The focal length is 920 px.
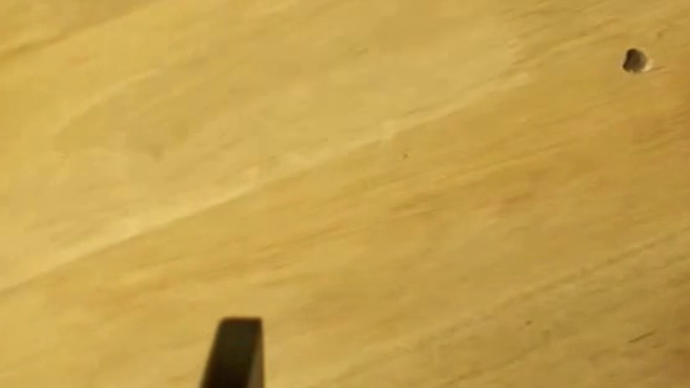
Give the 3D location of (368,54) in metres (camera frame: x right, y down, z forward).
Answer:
(0.009, -0.051, 0.340)

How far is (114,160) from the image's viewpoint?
347 mm

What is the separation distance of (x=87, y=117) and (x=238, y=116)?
56 millimetres

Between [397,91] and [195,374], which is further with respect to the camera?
[195,374]

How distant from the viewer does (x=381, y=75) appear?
34.1 centimetres

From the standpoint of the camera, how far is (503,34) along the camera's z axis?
0.34m

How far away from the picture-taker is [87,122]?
0.34m

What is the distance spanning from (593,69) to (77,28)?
0.19 metres

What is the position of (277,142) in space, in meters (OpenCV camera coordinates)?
(-0.025, -0.019, 0.346)

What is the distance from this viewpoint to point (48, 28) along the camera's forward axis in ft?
1.10

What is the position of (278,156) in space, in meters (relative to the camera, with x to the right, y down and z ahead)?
(-0.025, -0.014, 0.347)

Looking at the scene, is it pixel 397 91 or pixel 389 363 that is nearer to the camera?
pixel 397 91

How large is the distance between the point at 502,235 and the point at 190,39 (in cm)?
13.9

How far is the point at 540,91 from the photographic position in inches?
13.53

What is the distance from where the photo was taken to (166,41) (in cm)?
33.7

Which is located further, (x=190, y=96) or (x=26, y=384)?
(x=26, y=384)

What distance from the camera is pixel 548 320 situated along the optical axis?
36.4 centimetres

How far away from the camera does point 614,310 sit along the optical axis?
36.3cm

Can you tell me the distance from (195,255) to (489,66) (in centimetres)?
13.3

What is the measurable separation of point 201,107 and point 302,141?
3.9cm

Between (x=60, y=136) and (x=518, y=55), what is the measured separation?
6.80 inches
